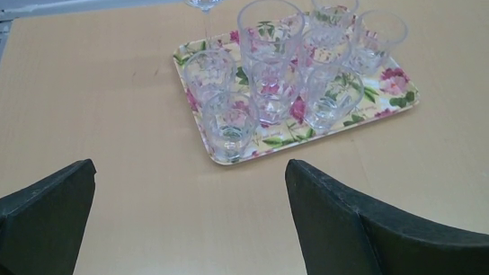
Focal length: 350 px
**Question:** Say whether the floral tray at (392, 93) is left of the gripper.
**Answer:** nope

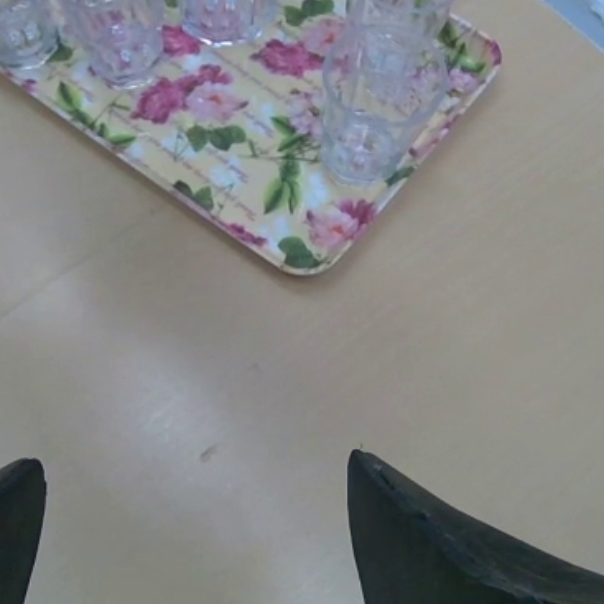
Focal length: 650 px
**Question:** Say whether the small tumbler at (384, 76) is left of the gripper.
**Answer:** nope

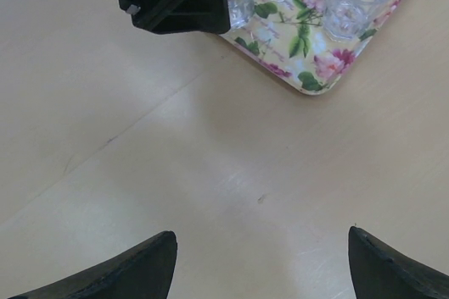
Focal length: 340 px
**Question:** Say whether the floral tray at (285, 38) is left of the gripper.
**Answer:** nope

